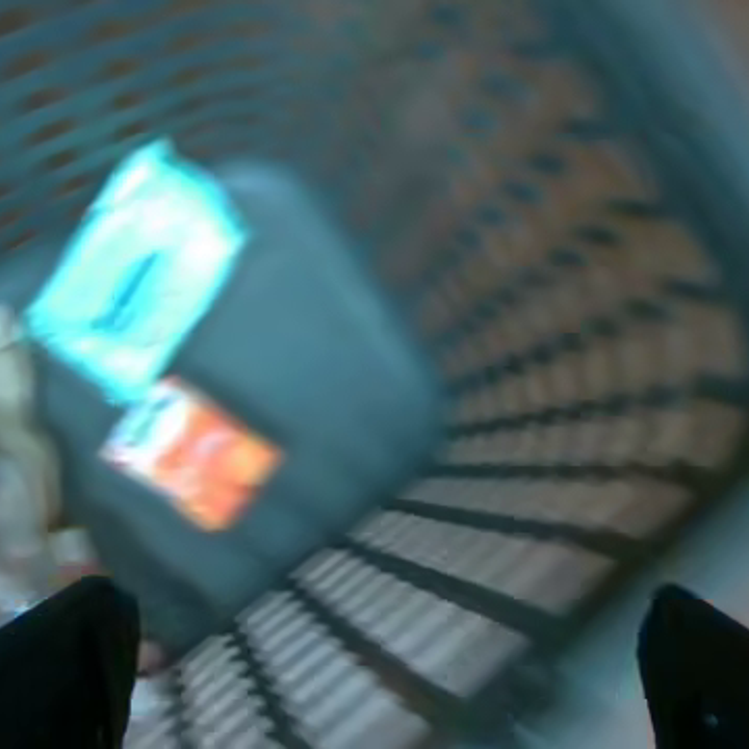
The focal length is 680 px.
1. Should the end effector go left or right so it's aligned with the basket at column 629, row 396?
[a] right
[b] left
[a] right
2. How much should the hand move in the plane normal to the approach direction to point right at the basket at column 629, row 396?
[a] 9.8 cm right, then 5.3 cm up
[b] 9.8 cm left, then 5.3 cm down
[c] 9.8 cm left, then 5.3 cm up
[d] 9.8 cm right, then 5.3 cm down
[d] 9.8 cm right, then 5.3 cm down
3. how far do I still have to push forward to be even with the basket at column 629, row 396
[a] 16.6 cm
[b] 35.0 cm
[a] 16.6 cm
